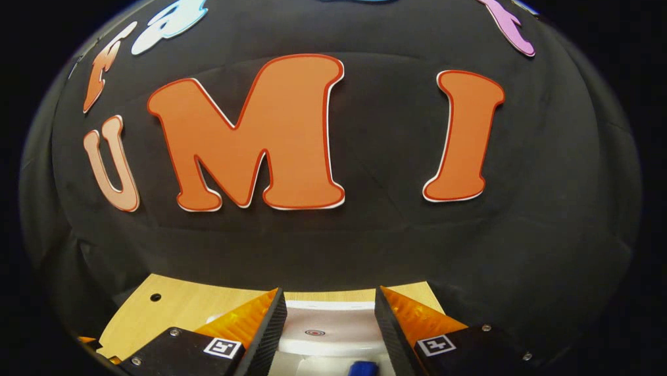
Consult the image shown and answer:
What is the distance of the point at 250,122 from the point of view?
301 mm

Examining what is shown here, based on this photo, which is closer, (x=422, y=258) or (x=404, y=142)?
(x=404, y=142)

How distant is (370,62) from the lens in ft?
0.899

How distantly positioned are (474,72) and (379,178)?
0.309 m

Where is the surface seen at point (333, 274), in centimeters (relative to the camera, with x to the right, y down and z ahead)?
(0.1, 24.0, 48.0)

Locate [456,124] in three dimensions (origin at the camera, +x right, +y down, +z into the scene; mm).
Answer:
(220, -131, 316)

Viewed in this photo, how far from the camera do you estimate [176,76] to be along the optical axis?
245 millimetres

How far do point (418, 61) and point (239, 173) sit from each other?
374mm

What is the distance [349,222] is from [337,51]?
0.348 meters

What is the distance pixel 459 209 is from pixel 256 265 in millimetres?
494

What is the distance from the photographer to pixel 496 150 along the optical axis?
0.338m

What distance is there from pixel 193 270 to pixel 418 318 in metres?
0.654

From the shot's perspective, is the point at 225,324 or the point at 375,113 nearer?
the point at 225,324

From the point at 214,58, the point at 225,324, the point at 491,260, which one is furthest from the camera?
the point at 491,260

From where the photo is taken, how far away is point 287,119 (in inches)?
11.97

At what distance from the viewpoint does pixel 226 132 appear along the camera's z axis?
0.989ft

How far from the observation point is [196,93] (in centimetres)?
26.3

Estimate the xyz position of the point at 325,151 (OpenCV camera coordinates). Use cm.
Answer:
(-1.3, -6.6, 33.3)

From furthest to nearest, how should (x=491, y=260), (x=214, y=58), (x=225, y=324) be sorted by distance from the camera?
(x=491, y=260)
(x=214, y=58)
(x=225, y=324)

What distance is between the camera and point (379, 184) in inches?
14.49

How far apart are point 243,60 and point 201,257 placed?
525 mm

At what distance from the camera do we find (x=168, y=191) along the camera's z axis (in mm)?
350

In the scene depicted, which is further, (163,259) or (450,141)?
(163,259)
